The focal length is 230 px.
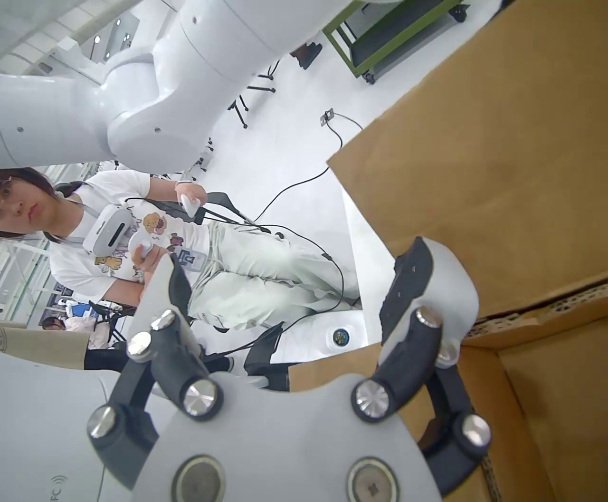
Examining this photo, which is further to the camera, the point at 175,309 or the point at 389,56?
the point at 389,56

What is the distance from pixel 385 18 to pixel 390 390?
1849mm

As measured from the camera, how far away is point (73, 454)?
0.18 metres

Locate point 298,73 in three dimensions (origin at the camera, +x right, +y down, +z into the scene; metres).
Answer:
(0.035, -1.712, 2.234)

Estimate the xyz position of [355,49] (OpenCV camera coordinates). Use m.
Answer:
(0.378, -1.198, 1.331)

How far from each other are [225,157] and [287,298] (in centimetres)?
268.9

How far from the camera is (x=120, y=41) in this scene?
4092 mm

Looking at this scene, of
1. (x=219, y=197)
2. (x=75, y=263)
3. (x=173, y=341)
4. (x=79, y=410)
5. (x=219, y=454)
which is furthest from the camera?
(x=219, y=197)

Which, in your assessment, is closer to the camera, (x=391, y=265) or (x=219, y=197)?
(x=391, y=265)

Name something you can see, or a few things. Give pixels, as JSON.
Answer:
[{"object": "box", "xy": [476, 167]}]

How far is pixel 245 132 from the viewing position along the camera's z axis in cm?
271.3

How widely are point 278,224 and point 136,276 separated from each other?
3.415 feet

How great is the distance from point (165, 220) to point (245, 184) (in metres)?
1.58

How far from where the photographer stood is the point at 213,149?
11.181 ft

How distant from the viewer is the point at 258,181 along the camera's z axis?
2079 mm

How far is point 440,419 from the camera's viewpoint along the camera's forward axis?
0.215 feet

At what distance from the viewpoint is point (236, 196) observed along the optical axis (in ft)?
7.51

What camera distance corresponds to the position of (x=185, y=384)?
0.06 m
